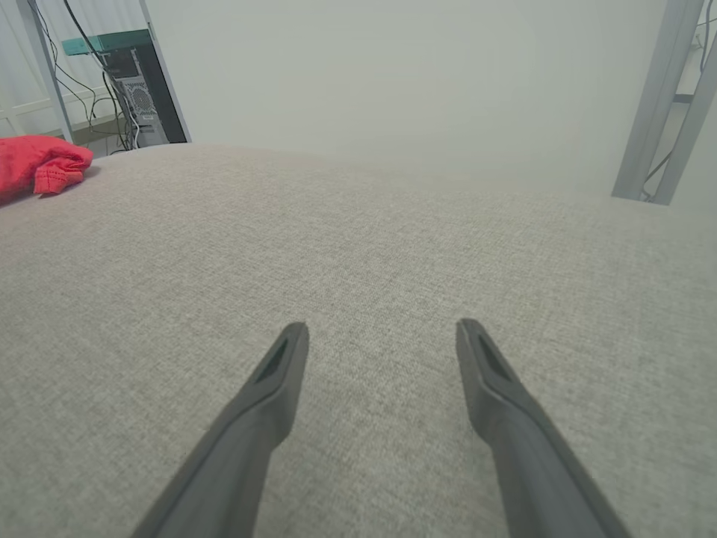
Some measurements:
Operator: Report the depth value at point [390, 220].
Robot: The camera is 20.8 cm from point [390, 220].
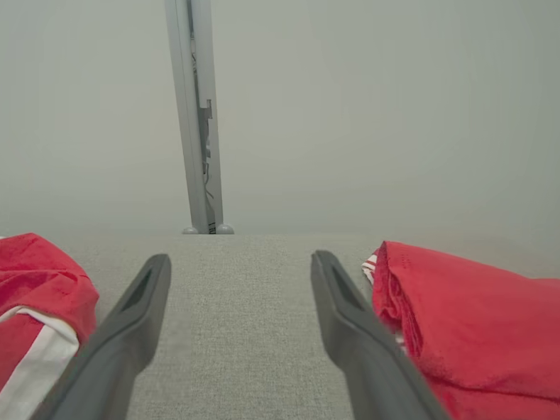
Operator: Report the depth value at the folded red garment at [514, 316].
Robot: The camera is 25.2 cm from the folded red garment at [514, 316].
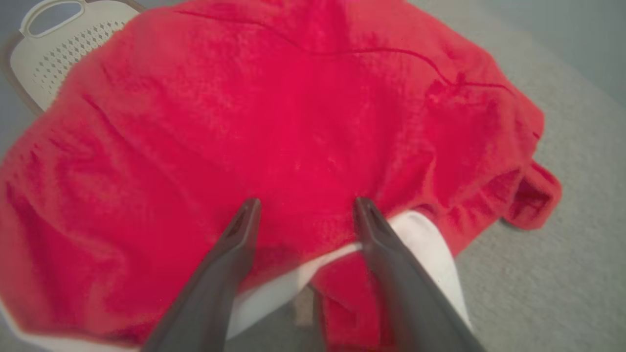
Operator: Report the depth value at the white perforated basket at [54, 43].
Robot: The camera is 43.0 cm from the white perforated basket at [54, 43].
